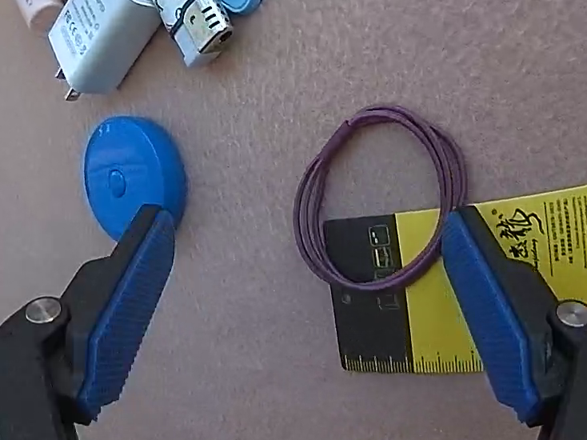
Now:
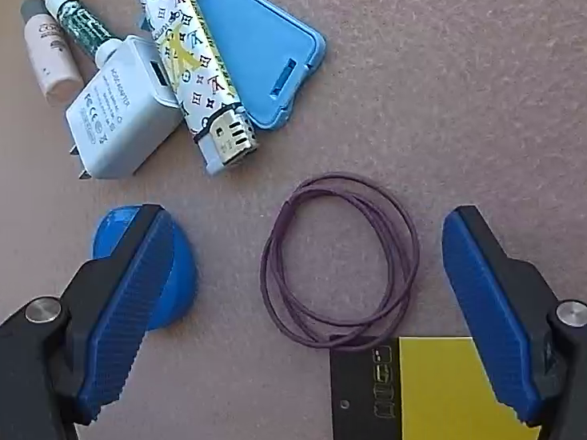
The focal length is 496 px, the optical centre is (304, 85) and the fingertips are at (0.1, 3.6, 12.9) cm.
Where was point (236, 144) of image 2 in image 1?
[209, 28]
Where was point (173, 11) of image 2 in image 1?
out of view
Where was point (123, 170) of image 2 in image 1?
[107, 83]
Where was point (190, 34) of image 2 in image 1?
out of view
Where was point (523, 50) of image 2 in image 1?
out of view
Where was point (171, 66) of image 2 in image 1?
out of view
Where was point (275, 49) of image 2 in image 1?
out of view
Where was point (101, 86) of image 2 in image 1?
[78, 0]
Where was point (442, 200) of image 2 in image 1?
[423, 57]
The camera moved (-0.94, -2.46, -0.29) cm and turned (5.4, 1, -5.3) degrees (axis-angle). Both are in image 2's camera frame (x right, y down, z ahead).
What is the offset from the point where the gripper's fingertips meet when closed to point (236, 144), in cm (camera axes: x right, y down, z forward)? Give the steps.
Same point in image 1: (209, 28)
Lens distortion: small
With the camera's turn undone = (209, 28) rotated by (-5.4, -1, 5.3) degrees = (204, 66)
Disparity in y = 66 - 144 = -78 px
Pixels from centre = 66 - 85 = -19 px
Depth = (focal length · move down - pixels from centre · move ahead) / disparity = (496 · (-2.46) - (-19) · (-0.29)) / (-78) = (-1220.16 - 5.51) / (-78) = -1225.67 / (-78) = 15.7 cm
Right of the camera = (x - centre x) · depth / focal length = (236 - 304) · 15.7 / 496 = -2.2 cm
Down from the camera = (y - centre y) · depth / focal length = (144 - 85) · 15.7 / 496 = 1.9 cm
Offset = (right, down, depth) - fingertips = (-2.2, 1.9, 15.7) - (0.1, 3.6, 12.9) = (-2.3, -1.7, 2.8) cm
Between the fingers? no
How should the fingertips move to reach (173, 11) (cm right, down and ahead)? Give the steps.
Same point in image 1: out of view, so can't triangulate
Depth ≈ 16.8 cm
Right of the camera ≈ -4.6 cm
Down from the camera ≈ -2.6 cm
Offset = (right, down, depth) - fingertips = (-4.6, -2.6, 16.8) - (0.1, 3.6, 12.9) = (-4.7, -6.2, 3.9) cm
Between the fingers? no
